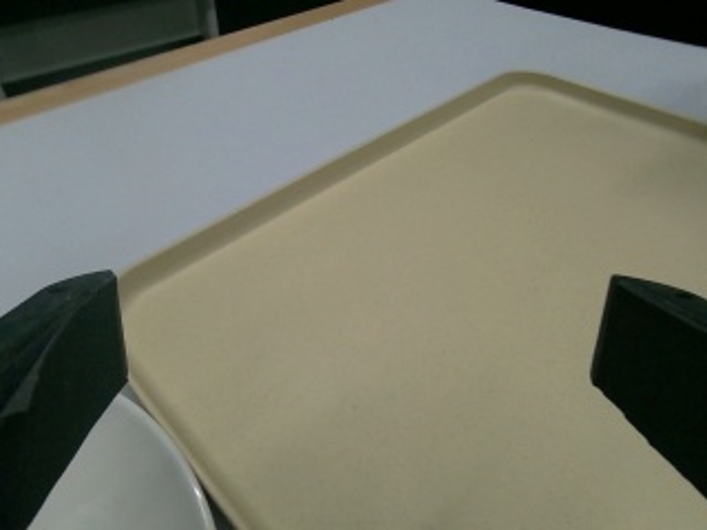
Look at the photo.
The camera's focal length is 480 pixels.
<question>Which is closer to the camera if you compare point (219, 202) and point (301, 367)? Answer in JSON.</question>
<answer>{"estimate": "point (301, 367)"}</answer>
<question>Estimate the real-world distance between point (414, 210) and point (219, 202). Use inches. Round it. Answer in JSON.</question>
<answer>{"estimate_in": 4}</answer>
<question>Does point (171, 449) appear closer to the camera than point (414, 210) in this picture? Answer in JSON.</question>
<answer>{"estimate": true}</answer>
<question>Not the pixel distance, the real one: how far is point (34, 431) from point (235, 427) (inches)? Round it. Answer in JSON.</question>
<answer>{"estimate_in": 5}</answer>
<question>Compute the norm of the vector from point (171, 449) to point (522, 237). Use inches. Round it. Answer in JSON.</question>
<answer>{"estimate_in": 8}</answer>
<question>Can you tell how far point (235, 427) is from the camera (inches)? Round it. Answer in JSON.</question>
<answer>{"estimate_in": 7}</answer>
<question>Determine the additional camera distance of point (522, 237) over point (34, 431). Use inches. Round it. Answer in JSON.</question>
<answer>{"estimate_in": 8}</answer>
